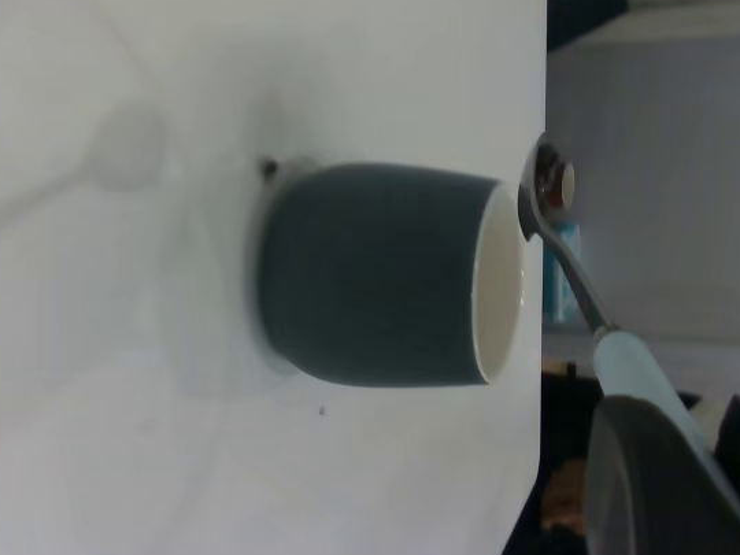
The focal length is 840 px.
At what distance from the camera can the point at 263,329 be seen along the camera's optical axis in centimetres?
34.9

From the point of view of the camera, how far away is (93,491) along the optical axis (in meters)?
0.26

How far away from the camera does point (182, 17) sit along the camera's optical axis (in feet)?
0.95

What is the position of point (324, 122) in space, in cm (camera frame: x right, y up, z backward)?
(-2.2, 7.3, -39.5)

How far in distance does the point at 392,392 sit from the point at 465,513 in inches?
8.65

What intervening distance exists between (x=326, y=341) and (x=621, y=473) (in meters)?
0.23

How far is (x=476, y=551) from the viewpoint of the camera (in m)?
0.71

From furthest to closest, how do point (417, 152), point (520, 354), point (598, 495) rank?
point (520, 354) → point (417, 152) → point (598, 495)

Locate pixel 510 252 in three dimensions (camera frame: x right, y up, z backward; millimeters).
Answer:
(61, 11, -362)

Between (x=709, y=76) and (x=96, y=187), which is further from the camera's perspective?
(x=709, y=76)

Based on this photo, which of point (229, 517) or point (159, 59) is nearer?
point (159, 59)

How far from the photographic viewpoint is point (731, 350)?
5.731ft

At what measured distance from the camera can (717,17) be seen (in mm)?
1544

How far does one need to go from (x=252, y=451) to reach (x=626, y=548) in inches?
10.95

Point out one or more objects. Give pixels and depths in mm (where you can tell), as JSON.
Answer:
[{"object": "spoon bowl", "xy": [532, 198]}, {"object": "grey cup", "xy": [373, 272], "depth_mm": 314}]

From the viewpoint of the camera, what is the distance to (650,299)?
1797 mm

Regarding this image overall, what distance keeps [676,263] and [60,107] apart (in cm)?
168.2

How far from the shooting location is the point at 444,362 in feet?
1.03
